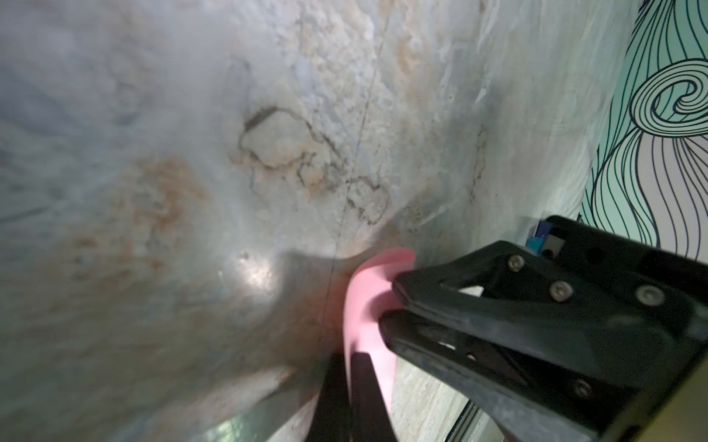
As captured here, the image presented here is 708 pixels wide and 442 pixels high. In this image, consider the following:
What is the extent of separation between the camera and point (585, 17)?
20.6cm

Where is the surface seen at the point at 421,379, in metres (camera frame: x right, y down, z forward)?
(0.048, 0.096, 0.165)

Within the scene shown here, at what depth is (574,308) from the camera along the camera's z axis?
0.281 ft

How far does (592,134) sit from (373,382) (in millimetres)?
519

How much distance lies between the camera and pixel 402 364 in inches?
5.41

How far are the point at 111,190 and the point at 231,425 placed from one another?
0.230ft

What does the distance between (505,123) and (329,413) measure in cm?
16.8

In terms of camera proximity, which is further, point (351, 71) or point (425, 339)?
point (425, 339)

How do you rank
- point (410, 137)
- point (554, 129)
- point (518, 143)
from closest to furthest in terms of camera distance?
point (410, 137)
point (518, 143)
point (554, 129)

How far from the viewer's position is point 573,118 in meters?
0.276

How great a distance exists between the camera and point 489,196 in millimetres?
165

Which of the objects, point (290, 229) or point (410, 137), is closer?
point (290, 229)

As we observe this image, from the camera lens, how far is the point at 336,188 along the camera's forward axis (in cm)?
7.8

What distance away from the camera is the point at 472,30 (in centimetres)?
10.4

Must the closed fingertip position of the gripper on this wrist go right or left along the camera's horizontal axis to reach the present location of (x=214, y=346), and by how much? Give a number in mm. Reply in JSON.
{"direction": "left", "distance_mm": 36}

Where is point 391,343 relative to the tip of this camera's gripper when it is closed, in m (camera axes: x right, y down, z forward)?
(0.017, -0.005, 0.005)

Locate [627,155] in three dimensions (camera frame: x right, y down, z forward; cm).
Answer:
(55.8, -13.2, 49.6)

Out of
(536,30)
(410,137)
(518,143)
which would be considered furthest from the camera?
(518,143)

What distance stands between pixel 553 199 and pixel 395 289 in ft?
1.042

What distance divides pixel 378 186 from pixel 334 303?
0.043m

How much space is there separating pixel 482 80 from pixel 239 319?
14.1 cm

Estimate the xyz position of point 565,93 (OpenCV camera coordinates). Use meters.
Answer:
(0.197, -0.113, 0.225)

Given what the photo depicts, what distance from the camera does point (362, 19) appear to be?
6.9cm

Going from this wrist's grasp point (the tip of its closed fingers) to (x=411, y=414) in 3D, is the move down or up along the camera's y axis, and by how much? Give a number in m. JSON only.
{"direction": "down", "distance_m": 0.071}

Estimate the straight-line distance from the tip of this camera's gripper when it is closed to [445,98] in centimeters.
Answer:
10.8

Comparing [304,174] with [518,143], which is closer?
[304,174]

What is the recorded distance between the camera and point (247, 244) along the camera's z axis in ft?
0.211
